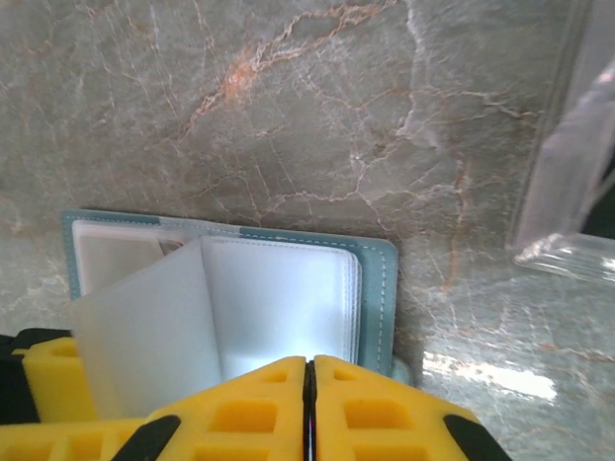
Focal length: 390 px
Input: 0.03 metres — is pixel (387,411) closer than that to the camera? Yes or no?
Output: no
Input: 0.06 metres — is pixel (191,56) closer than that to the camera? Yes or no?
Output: no
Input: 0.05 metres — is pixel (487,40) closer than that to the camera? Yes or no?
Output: no
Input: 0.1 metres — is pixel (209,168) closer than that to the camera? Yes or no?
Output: no
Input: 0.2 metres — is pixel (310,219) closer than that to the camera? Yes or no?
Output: yes
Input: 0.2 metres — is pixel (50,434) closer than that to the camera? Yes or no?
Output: yes
